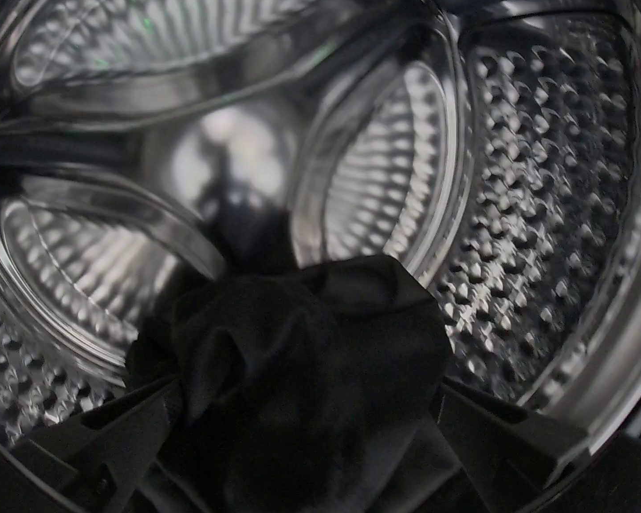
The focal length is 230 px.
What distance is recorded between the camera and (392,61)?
15.5 cm

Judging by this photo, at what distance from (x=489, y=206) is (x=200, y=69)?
287 millimetres

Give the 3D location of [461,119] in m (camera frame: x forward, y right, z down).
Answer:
(0.215, 0.160, -0.151)

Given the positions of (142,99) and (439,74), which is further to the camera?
(439,74)

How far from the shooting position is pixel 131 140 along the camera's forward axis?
0.101 m

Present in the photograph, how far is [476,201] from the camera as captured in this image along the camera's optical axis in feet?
0.774

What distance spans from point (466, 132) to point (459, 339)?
23.0 centimetres

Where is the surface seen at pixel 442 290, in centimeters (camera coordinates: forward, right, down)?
(26.6, 15.0, 4.2)

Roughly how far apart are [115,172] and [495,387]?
35.5 cm

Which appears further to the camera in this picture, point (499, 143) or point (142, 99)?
point (499, 143)

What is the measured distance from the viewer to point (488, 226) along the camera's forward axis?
225mm

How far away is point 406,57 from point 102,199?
0.866ft

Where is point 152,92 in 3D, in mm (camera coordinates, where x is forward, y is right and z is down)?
(93, -93, -94)

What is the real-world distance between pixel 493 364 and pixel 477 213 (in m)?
0.162

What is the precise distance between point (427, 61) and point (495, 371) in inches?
12.11

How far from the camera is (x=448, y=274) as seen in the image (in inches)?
10.38

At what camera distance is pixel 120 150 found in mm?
100

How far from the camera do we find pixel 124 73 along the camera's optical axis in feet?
0.268

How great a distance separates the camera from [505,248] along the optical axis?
0.207 metres

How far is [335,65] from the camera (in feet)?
0.436
